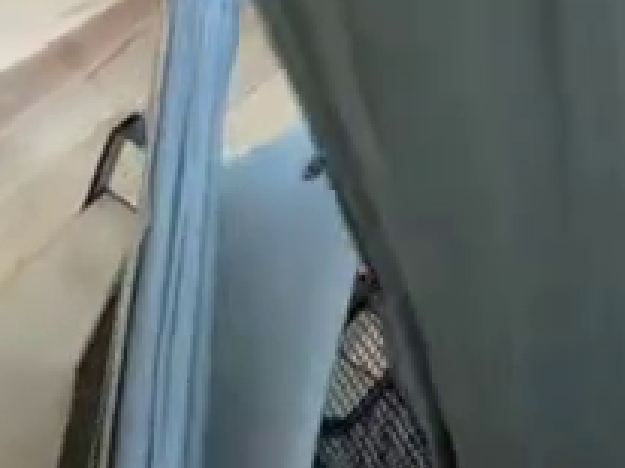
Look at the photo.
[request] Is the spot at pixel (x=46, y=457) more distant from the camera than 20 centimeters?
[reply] yes
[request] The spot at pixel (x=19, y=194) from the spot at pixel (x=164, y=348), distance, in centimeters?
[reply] They're about 39.9 centimeters apart.
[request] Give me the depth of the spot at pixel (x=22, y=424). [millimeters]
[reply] 423 millimeters.
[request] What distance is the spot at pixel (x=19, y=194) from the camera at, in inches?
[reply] About 19.7 inches from the camera.
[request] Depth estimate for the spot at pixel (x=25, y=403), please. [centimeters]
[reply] I'd say 43.0 centimeters.
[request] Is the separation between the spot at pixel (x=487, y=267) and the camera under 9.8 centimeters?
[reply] yes
